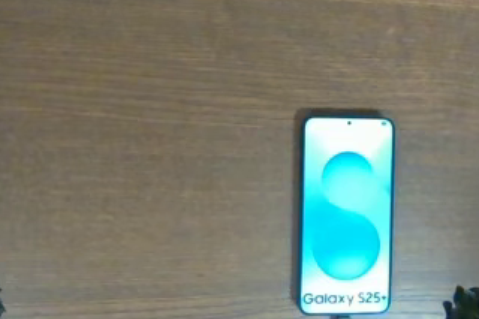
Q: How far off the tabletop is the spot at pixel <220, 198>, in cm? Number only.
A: 0.0
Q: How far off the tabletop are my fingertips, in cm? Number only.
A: 29.2
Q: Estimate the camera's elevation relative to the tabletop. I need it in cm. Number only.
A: 38.7
